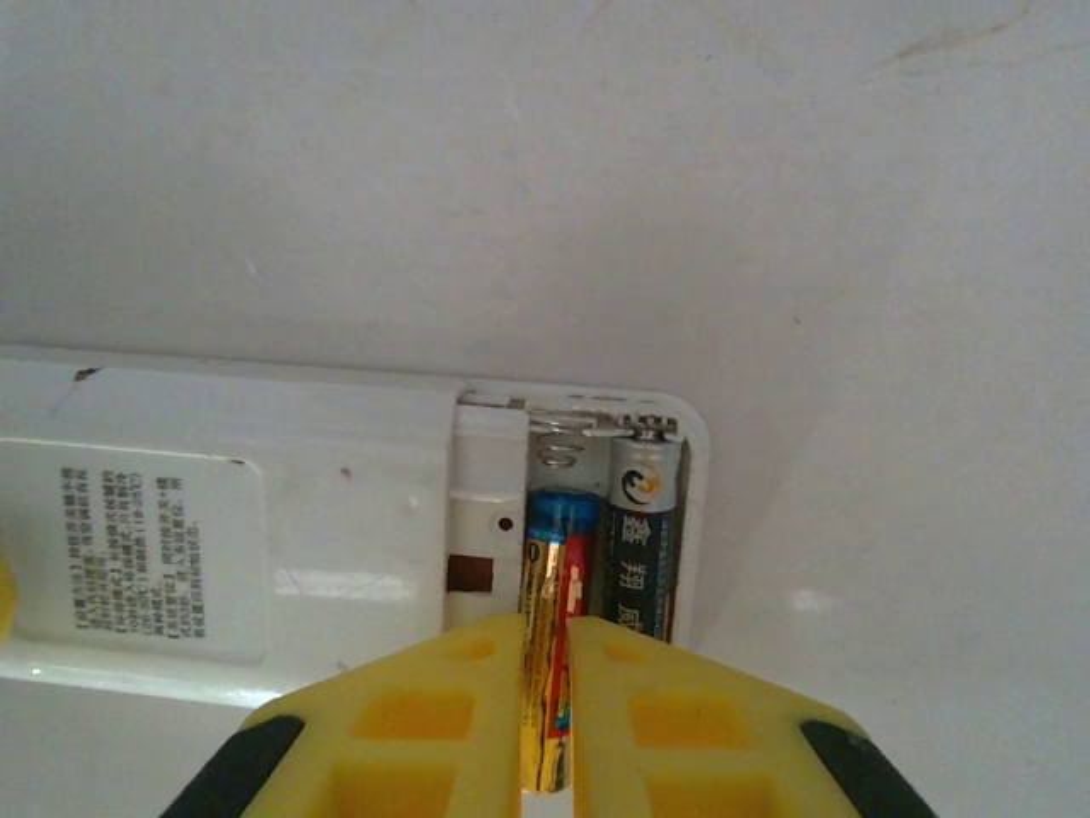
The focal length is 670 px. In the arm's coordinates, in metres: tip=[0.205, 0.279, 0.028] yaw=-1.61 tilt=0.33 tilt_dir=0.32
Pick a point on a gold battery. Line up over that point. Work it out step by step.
Gold battery: pixel (559, 563)
Going straight down, the gripper lands at: (551, 648)
Error right in the image ~ 0.000 m
Error up in the image ~ 0.013 m
Image right, in the arm's axes = (cos(yaw), sin(yaw)) = (cos(-1.61), sin(-1.61)) = (-0.039, -0.999)
Image up, in the arm's axes = (-sin(yaw), cos(yaw)) = (0.999, -0.039)
Move = error right * image right + error up * image up = 0.000 * (-0.039, -0.999) + 0.013 * (0.999, -0.039) = (0.013, -0.001) m
New position = tip + move = (0.205, 0.279) + (0.013, -0.001) = (0.218, 0.278) m
Distance to move = sqrt(0.013**2 + (-0.001)**2) = 0.013 m
Lined up before the move (within 0.02 m)? 0.013 < 0.02, so yes
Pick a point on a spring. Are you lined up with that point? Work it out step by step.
Spring: pixel (557, 447)
Going straight down, the gripper lands at: (551, 648)
Error right in the image ~ 0.000 m
Error up in the image ~ 0.029 m
Image right, in the arm's axes = (cos(yaw), sin(yaw)) = (cos(-1.61), sin(-1.61)) = (-0.039, -0.999)
Image up, in the arm's axes = (-sin(yaw), cos(yaw)) = (0.999, -0.039)
Move = error right * image right + error up * image up = 0.000 * (-0.039, -0.999) + 0.029 * (0.999, -0.039) = (0.029, -0.001) m
New position = tip + move = (0.205, 0.279) + (0.029, -0.001) = (0.234, 0.278) m
Distance to move = sqrt(0.029**2 + (-0.001)**2) = 0.029 m
Lined up (within 0.02 m)? 0.029 >= 0.02, so no
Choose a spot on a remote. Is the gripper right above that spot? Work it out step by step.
Remote: pixel (205, 512)
Going straight down, the gripper lands at: (551, 648)
Error right in the image ~ -0.048 m
Error up in the image ~ 0.019 m
Image right, in the arm's axes = (cos(yaw), sin(yaw)) = (cos(-1.61), sin(-1.61)) = (-0.039, -0.999)
Image up, in the arm's axes = (-sin(yaw), cos(yaw)) = (0.999, -0.039)
Move = error right * image right + error up * image up = -0.048 * (-0.039, -0.999) + 0.019 * (0.999, -0.039) = (0.021, 0.047) m
New position = tip + move = (0.205, 0.279) + (0.021, 0.047) = (0.226, 0.326) m
Distance to move = sqrt(0.021**2 + 0.047**2) = 0.051 m
Lined up (within 0.02 m)? 0.051 >= 0.02, so no
